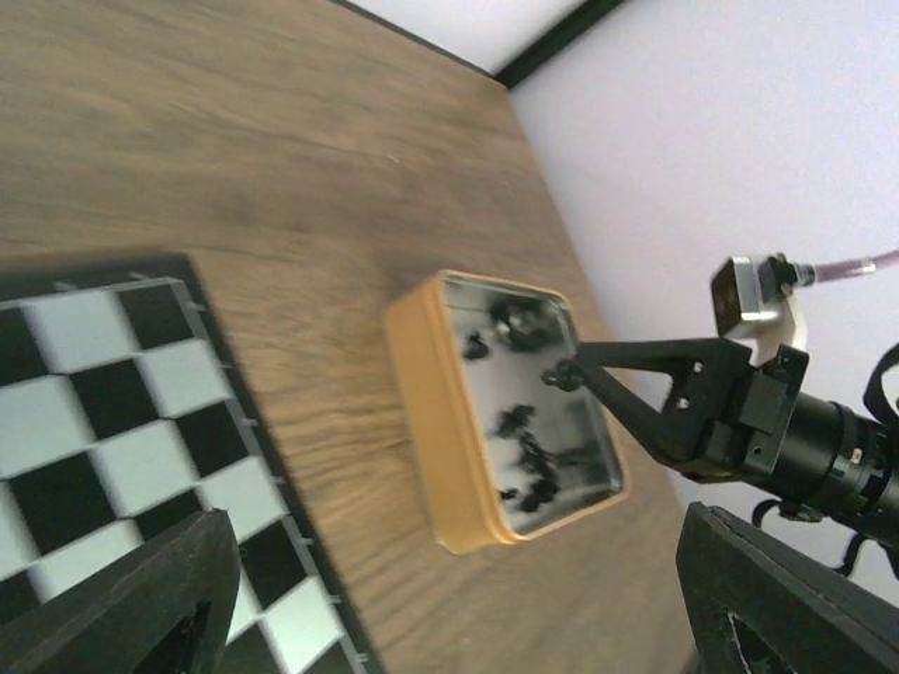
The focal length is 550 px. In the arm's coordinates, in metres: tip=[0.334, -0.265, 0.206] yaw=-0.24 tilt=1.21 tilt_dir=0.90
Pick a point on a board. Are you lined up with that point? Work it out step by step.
Board: at (132, 427)
Spot straight below the gripper: (77, 631)
Offset right in the image ≈ -0.009 m (measured in the arm's xy plane; from this camera angle, the point appears right of the landing spot)
Offset up in the image ≈ 0.075 m
Image right, in the arm's axes = (cos(yaw), sin(yaw)) = (cos(-0.24), sin(-0.24)) = (0.971, -0.238)
Image up, in the arm's axes = (-sin(yaw), cos(yaw)) = (0.238, 0.971)
Move = offset right * image right + offset up * image up = -0.009 * (0.971, -0.238) + 0.075 * (0.238, 0.971) = (0.009, 0.075) m
Goal = tip + move = (0.334, -0.265) + (0.009, 0.075) = (0.343, -0.190) m
Length of the move = sqrt(0.009^2 + 0.075^2) = 0.076 m
Lined up (within 0.02 m)? 0.076 >= 0.02, so no
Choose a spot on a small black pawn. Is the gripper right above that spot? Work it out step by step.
Small black pawn: at (475, 350)
Spot straight below the gripper: (77, 631)
Offset right in the image ≈ 0.222 m
Offset up in the image ≈ 0.223 m
Image right, in the arm's axes = (cos(yaw), sin(yaw)) = (cos(-0.24), sin(-0.24)) = (0.971, -0.238)
Image up, in the arm's axes = (-sin(yaw), cos(yaw)) = (0.238, 0.971)
Move = offset right * image right + offset up * image up = 0.222 * (0.971, -0.238) + 0.223 * (0.238, 0.971) = (0.269, 0.164) m
Goal = tip + move = (0.334, -0.265) + (0.269, 0.164) = (0.603, -0.101) m
Length of the move = sqrt(0.269^2 + 0.164^2) = 0.315 m
Lined up (within 0.02 m)? 0.315 >= 0.02, so no
